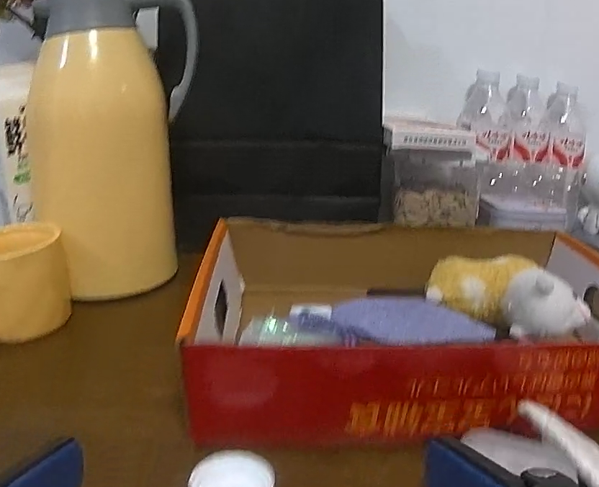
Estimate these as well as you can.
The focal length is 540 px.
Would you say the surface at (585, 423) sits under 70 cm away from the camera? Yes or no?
Yes
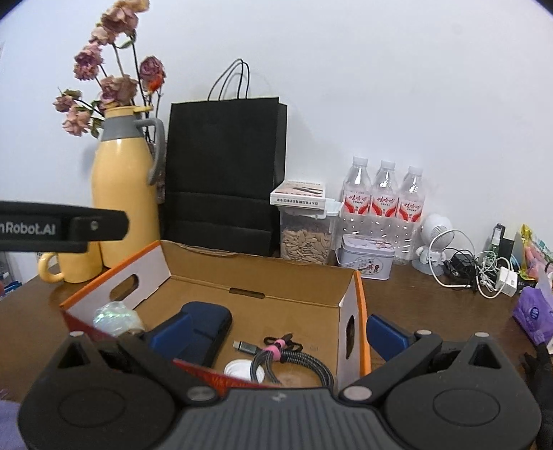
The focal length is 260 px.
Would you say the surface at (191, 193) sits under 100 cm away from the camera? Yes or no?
Yes
